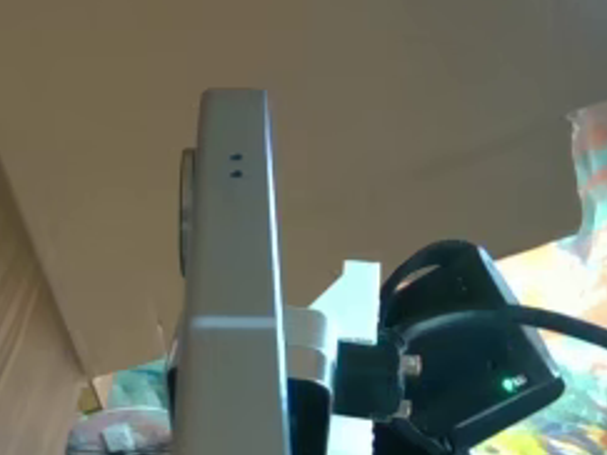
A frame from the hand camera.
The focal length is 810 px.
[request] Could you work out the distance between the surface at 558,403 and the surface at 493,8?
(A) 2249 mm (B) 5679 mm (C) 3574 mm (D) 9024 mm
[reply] (A) 2249 mm
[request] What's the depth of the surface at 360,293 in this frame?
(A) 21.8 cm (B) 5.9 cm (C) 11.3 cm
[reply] (A) 21.8 cm
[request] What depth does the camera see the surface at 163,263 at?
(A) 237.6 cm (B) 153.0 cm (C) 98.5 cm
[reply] (C) 98.5 cm
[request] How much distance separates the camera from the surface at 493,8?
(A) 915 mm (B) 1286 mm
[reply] (A) 915 mm
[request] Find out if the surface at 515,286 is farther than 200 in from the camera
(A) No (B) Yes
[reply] (A) No
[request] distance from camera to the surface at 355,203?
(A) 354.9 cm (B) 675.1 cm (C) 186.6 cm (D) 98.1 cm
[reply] (D) 98.1 cm
